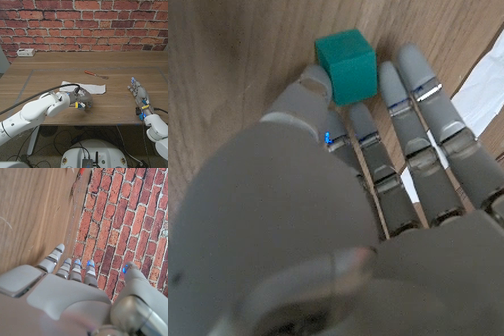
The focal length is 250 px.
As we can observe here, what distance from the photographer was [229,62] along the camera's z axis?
138 mm

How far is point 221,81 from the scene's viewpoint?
143 millimetres

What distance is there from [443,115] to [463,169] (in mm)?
27

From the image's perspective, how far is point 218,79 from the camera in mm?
142

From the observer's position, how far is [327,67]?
0.415ft

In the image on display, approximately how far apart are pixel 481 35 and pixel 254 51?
15.6 centimetres

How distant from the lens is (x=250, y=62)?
5.52 inches

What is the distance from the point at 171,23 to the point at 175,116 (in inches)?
1.81

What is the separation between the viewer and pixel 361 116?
0.479 feet

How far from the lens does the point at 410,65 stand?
124 millimetres

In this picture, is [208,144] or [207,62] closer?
[207,62]

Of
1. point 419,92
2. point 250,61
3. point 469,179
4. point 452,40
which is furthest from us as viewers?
point 452,40

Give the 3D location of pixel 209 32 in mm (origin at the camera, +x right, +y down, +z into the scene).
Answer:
(-56, -57, 125)

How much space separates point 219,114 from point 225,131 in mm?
12

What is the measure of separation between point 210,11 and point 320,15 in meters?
0.049

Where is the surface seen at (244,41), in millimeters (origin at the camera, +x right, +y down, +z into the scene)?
(-43, -57, 132)

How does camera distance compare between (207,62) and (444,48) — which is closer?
(207,62)

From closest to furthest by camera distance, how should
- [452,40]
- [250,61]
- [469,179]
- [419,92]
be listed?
[469,179], [419,92], [250,61], [452,40]

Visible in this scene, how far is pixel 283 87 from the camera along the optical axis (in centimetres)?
15.6

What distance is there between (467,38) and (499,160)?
232mm

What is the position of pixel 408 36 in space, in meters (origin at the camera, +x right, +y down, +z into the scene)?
(0.046, -0.077, 0.155)

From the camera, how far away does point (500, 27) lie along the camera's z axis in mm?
172

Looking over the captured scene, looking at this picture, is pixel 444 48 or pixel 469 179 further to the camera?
pixel 444 48
